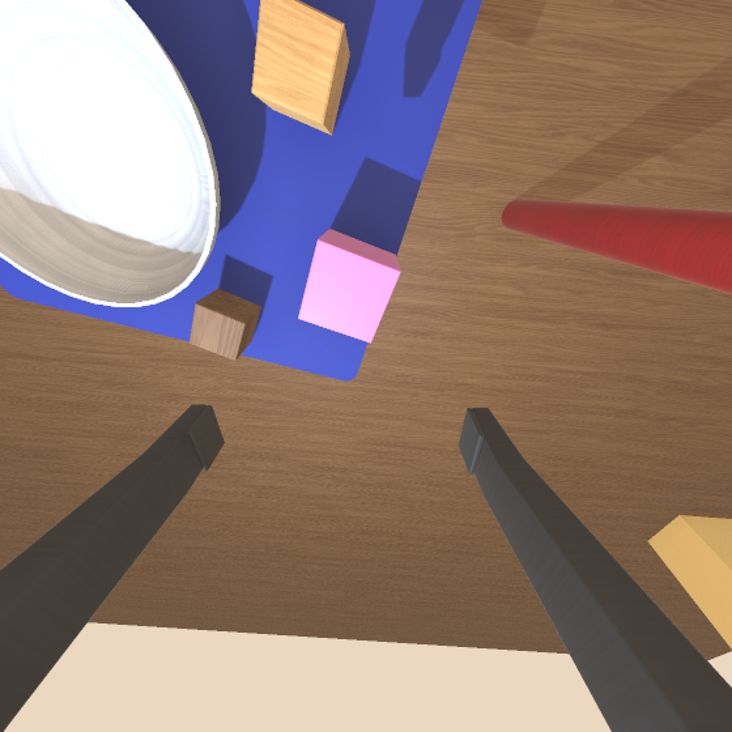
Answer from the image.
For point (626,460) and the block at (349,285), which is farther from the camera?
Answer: point (626,460)
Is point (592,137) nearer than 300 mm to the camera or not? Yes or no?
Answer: no
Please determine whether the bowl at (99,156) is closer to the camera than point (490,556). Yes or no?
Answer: yes
